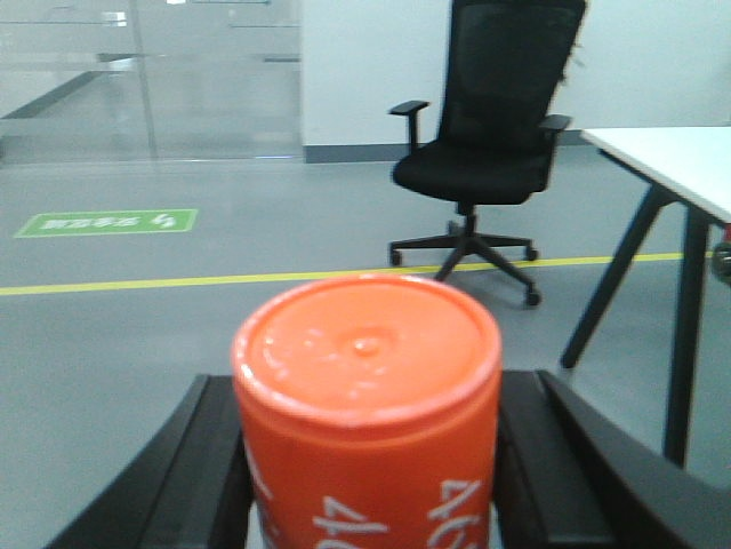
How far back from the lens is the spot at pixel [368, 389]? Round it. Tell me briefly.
It's 8cm away.

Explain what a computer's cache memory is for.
It keeps frequently used data close to the processor so that it can be reached faster than from main memory.

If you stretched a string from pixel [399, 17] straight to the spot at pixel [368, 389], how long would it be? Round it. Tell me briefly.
I get 349cm.

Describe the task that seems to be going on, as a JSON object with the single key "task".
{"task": "holding or grasping an orange-red cylindrical object with a gripper"}

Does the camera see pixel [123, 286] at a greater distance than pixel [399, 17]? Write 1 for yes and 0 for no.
0

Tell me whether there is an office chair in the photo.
Yes, there is.

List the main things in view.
Orange-red cylindrical object, dark gripper fingers, black office chair, white-topped table, yellow floor line, green floor sign

